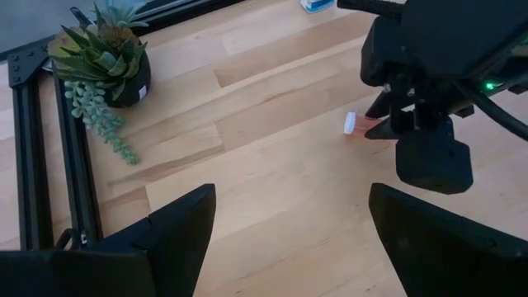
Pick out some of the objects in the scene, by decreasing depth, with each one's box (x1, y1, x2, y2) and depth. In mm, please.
black metal frame: [0, 0, 243, 250]; 383 mm
potted succulent plant: [48, 2, 151, 164]; 276 mm

